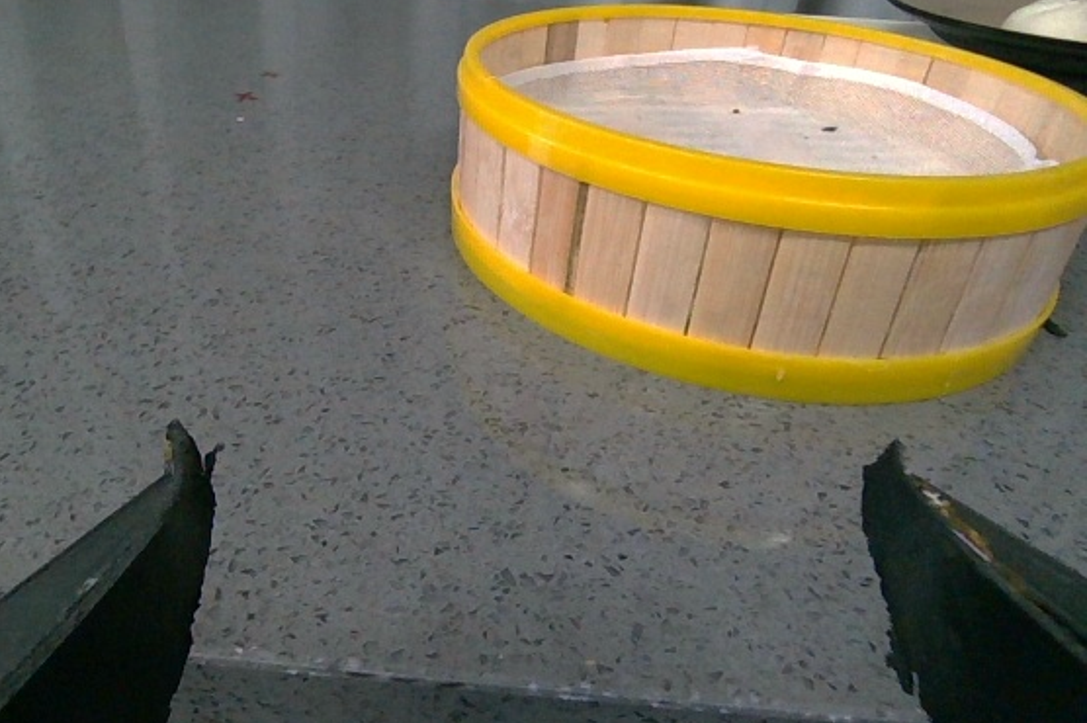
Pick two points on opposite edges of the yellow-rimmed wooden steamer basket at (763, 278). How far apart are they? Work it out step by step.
True size ~ 18.4 cm
Edges: (459, 160), (1073, 248)
Size in the image = sqrt((1073 - 459)**2 + (248 - 160)**2) = 620 px
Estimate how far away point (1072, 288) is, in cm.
29.0
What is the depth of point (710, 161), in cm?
19.6
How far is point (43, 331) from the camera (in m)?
0.236
